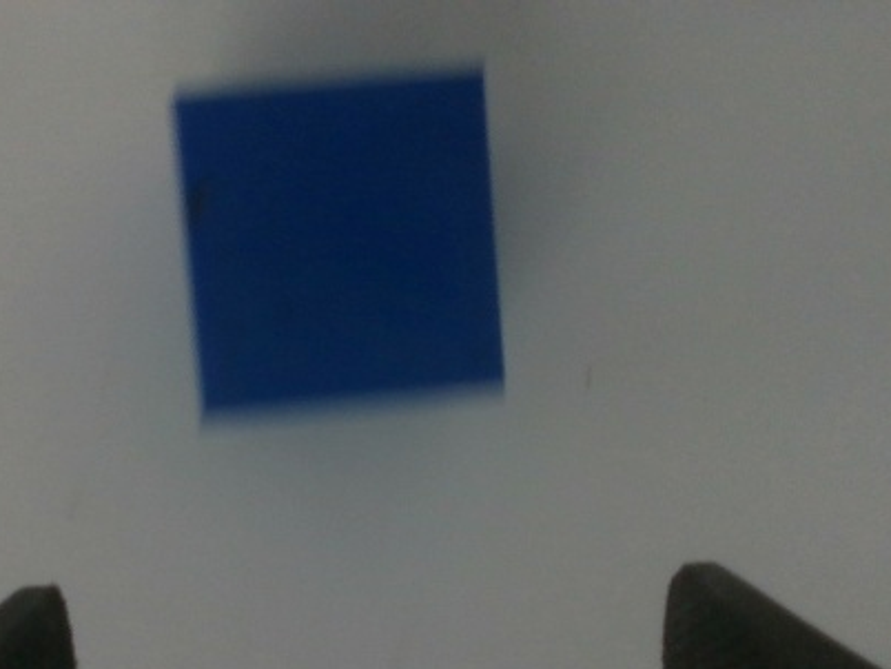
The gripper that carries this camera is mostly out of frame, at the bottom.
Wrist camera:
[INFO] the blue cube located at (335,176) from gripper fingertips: 0.080 metres
